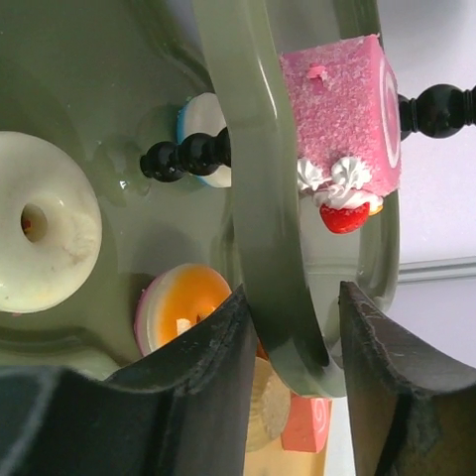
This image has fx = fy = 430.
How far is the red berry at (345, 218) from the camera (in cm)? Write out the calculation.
Actual size ≈ 1.5 cm
Edges: (323, 220), (367, 218)
Size in the image = √((367 - 323)² + (220 - 218)²) = 44 px
Distance = focal length × actual size / size in the image = 430 × 1.5 / 44 = 14.7 cm
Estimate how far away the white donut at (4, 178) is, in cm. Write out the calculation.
Actual size ≈ 6.3 cm
Edges: (4, 132), (4, 310)
Size in the image = 310 - 132 = 178 px
Distance = focal length × actual size / size in the image = 430 × 6.3 / 178 = 15.2 cm
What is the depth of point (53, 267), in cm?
16.4
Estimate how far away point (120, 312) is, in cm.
21.8
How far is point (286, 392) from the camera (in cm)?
33.0
